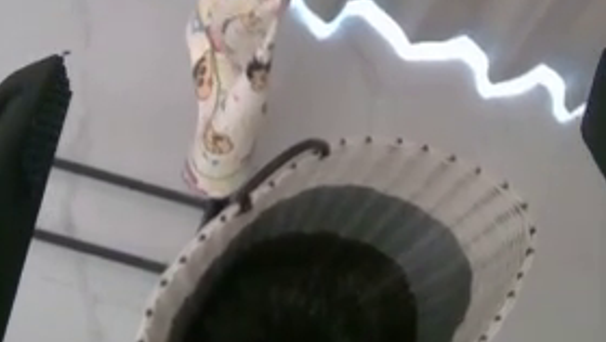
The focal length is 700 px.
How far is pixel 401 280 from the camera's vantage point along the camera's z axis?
3.901ft

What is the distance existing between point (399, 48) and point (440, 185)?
0.62 meters

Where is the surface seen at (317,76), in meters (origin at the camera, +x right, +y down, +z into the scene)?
(0.028, -0.203, 1.489)

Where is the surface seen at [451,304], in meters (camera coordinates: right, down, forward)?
(0.217, 0.192, 1.075)

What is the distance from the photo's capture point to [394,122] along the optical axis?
148.4cm

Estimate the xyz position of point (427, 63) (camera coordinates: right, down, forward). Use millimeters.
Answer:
(274, -241, 1557)

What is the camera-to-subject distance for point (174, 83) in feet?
4.65

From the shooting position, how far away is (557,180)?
150.2 centimetres

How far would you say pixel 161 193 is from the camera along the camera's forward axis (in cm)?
131.2

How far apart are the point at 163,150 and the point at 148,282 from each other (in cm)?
25.9

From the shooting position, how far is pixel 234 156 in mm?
659

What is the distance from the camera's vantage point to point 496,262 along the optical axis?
3.260 feet

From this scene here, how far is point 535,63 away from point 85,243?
99.4 centimetres

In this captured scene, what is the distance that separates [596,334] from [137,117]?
0.96m

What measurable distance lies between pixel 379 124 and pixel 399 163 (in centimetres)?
50.2

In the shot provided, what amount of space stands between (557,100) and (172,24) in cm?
86.8

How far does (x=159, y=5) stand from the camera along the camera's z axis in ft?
4.88

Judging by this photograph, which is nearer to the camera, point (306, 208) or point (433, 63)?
point (306, 208)

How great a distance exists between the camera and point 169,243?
4.194ft
